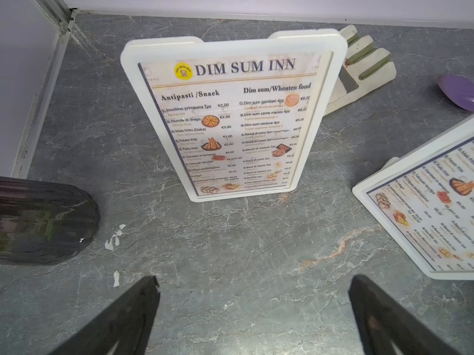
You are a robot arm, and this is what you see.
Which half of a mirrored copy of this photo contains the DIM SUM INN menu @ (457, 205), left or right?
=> left
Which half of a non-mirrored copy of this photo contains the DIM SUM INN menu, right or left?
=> right
